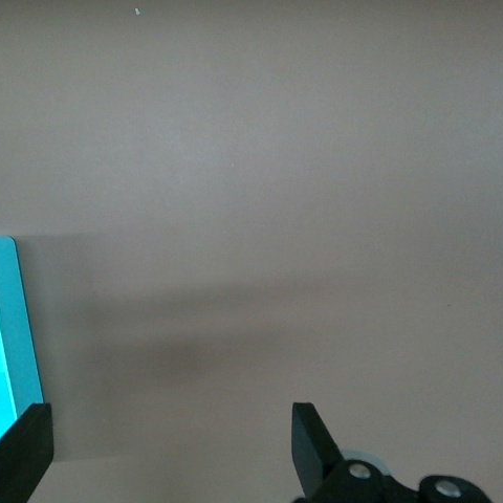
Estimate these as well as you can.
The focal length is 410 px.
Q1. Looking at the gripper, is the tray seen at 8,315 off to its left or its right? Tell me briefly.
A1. Left.

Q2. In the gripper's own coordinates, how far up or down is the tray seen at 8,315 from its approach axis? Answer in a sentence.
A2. You'd move 42 millimeters down.

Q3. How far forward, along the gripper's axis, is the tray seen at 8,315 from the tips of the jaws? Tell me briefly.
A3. 334 millimeters ahead.

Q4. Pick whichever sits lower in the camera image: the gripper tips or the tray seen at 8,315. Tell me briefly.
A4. In the camera image, the gripper tips appear lower than the tray seen at 8,315.

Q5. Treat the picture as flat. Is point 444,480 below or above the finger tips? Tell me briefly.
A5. In the picture, point 444,480 is below the finger tips.

